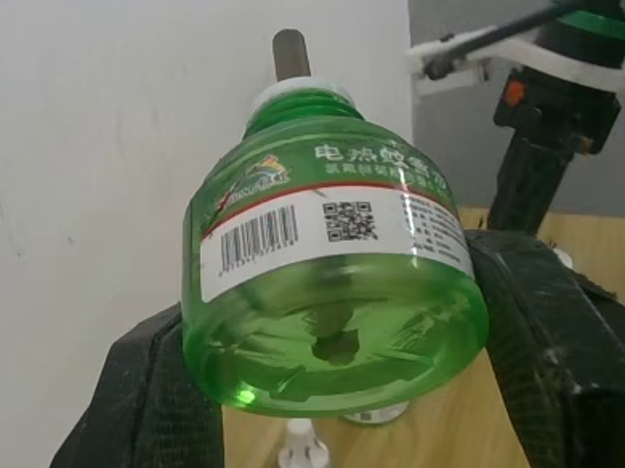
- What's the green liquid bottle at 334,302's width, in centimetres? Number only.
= 3.8
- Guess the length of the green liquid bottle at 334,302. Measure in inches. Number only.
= 2.3
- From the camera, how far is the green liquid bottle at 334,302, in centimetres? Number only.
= 7.8
